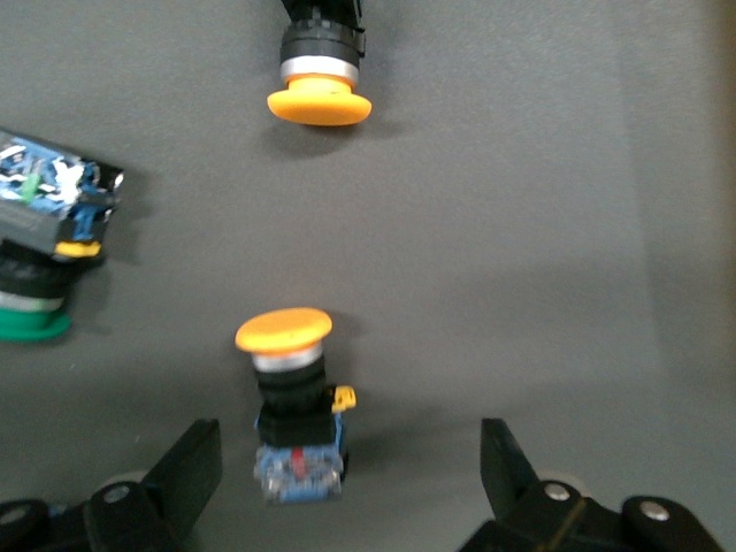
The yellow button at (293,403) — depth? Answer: 7 in
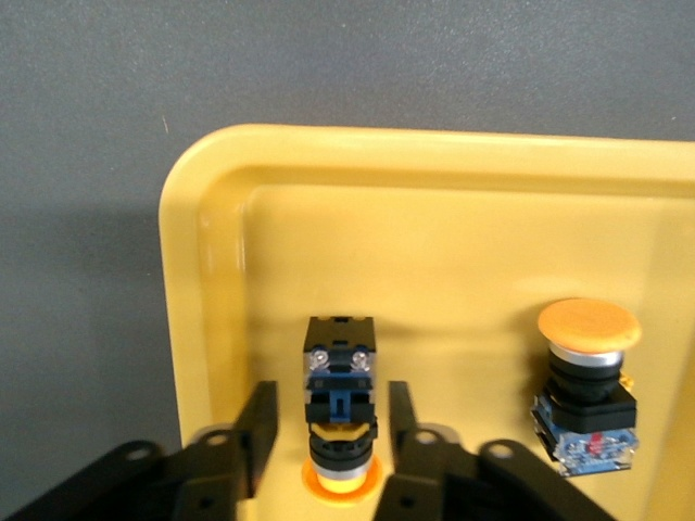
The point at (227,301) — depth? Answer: 7 in
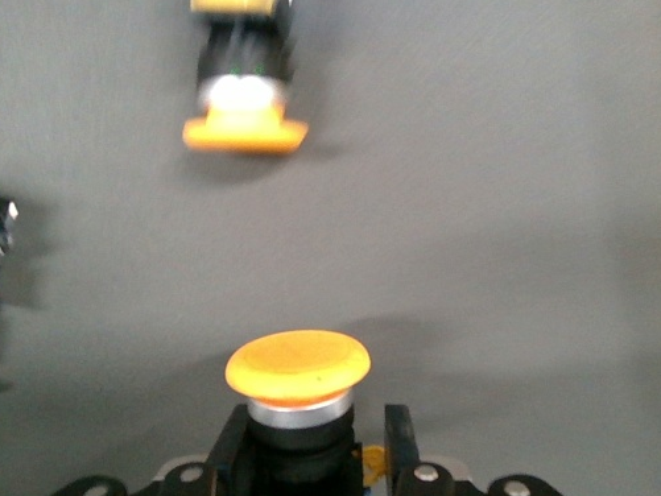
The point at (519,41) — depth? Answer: 7 in
